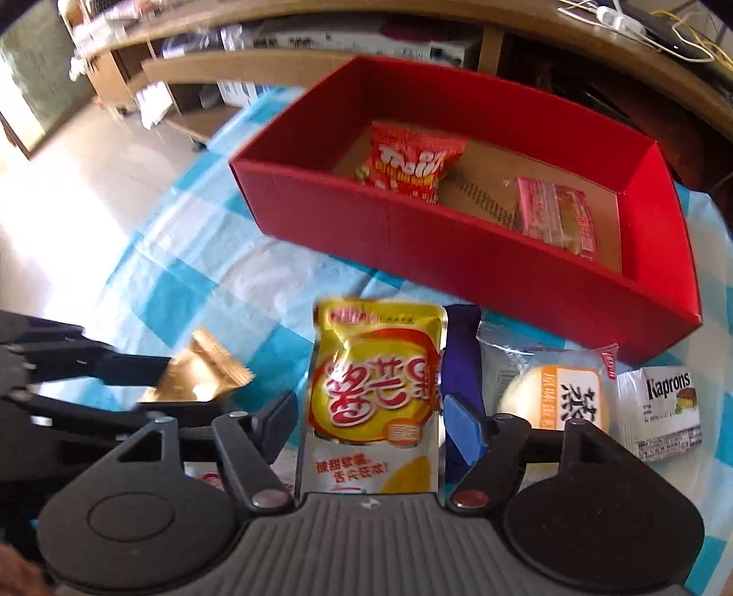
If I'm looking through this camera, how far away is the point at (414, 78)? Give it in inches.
9.8 inches

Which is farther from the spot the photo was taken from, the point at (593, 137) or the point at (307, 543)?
the point at (593, 137)

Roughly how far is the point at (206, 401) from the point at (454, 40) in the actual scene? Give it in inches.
15.6 inches

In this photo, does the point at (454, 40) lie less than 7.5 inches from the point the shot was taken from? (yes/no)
no

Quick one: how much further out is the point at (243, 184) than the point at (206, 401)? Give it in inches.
1.4 inches

